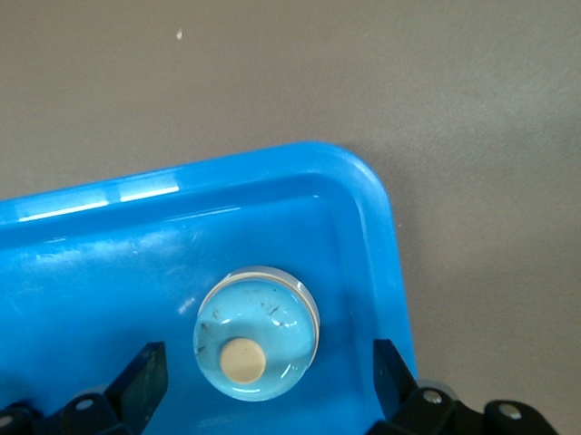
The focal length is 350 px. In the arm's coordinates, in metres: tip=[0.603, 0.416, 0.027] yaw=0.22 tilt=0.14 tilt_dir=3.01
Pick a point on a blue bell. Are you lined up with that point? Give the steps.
Blue bell: pixel (256, 333)
Going straight down, the gripper lands at: (269, 346)
Offset right in the image ≈ -0.003 m
Offset up in the image ≈ 0.011 m
Image right, in the arm's axes = (cos(yaw), sin(yaw)) = (cos(0.22), sin(0.22)) = (0.976, 0.218)
Image up, in the arm's axes = (-sin(yaw), cos(yaw)) = (-0.218, 0.976)
Move = offset right × image right + offset up × image up = -0.003 × (0.976, 0.218) + 0.011 × (-0.218, 0.976) = (-0.005, 0.010) m
Goal = tip + move = (0.603, 0.416) + (-0.005, 0.010) = (0.598, 0.426) m
Length of the move = √((-0.005)² + 0.010²) = 0.011 m
Lined up (within 0.02 m)? 0.011 < 0.02, so yes
